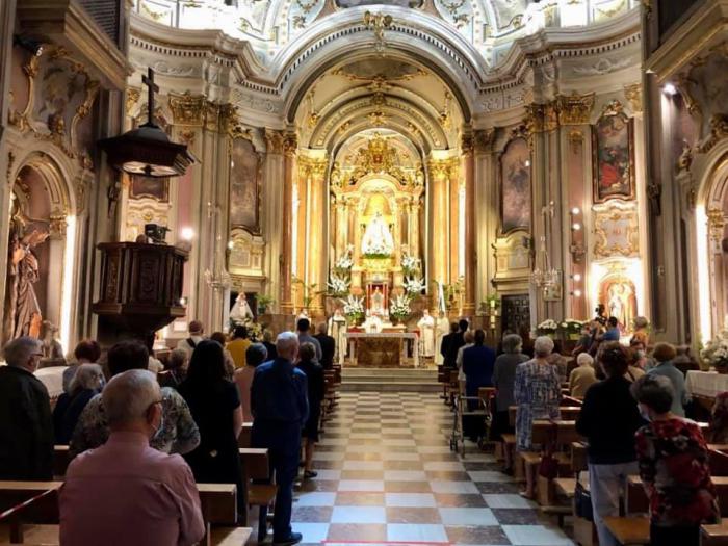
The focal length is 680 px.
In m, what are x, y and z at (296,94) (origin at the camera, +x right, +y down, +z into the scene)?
(-1.90, -5.07, 19.17)

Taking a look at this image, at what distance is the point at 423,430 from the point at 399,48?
41.4ft

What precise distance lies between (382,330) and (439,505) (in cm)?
1517

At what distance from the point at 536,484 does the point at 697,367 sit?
3.97 metres

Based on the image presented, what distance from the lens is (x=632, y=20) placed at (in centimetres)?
1492

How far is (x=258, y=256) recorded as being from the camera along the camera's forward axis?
18672mm

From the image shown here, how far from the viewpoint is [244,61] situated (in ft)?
57.1

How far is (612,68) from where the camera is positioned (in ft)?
51.5

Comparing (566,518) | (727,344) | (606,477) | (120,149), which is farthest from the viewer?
(120,149)

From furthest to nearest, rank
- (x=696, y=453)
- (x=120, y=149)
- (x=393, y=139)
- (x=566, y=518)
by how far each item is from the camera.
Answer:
(x=393, y=139) → (x=120, y=149) → (x=566, y=518) → (x=696, y=453)

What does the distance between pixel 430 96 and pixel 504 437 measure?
57.4ft

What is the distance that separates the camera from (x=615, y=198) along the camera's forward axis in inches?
609

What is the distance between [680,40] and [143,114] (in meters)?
11.6

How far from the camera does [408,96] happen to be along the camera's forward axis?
23.0 metres

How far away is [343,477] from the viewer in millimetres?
6711

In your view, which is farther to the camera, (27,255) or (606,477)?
(27,255)

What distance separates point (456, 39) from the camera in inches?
734

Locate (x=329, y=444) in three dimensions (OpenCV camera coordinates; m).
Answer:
(-0.44, 2.17, 8.56)

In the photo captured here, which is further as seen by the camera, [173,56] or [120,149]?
[173,56]

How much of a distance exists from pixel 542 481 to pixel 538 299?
1088 centimetres

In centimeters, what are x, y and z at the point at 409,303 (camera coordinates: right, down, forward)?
(151, 101, 2264)

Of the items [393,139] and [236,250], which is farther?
[393,139]

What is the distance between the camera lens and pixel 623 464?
12.5ft
